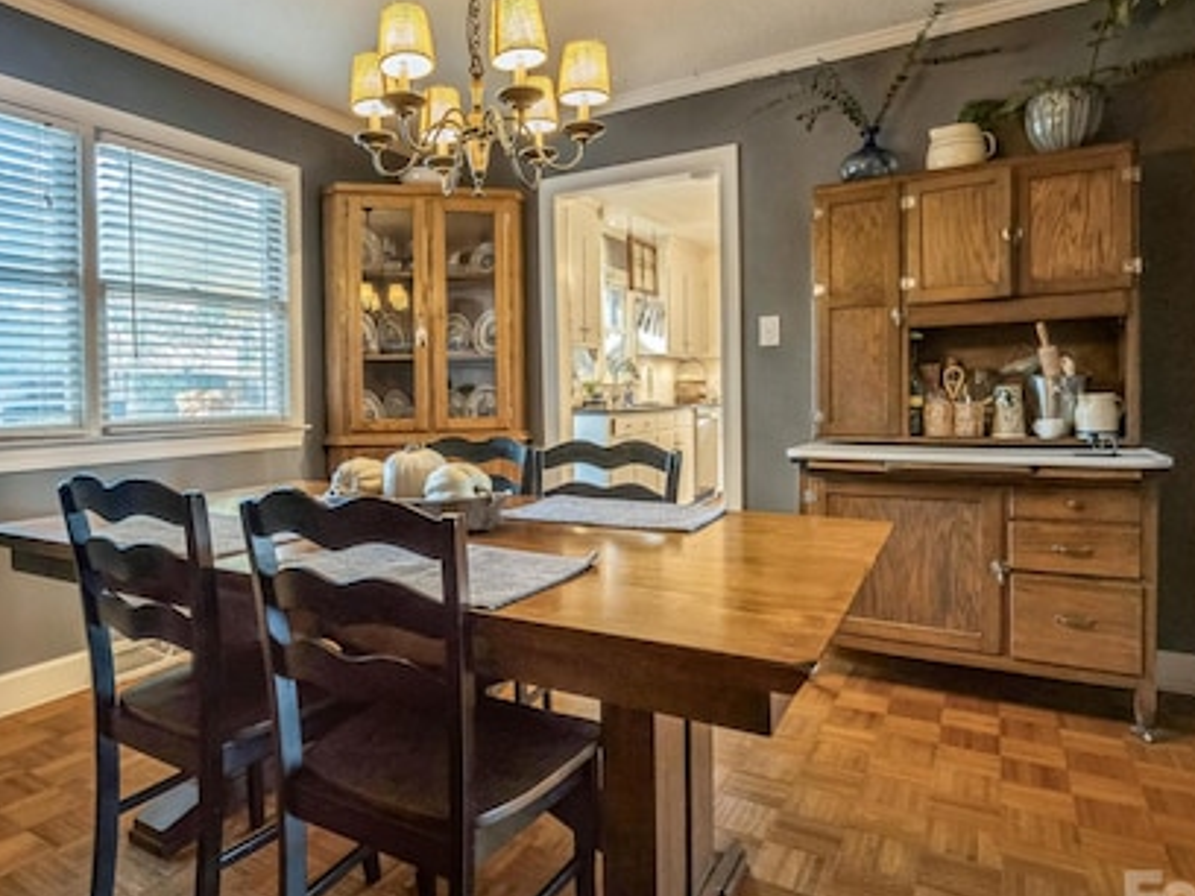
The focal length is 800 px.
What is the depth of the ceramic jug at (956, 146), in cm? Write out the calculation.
Edge pixels: (926, 149), (997, 142)
Real span ≈ 24.8 cm
Apparent span = √((997 − 926)² + (149 − 142)²) = 71 px
Depth = focal length × real span ÷ apparent span = 800 × 24.8 ÷ 71 = 279.4 cm
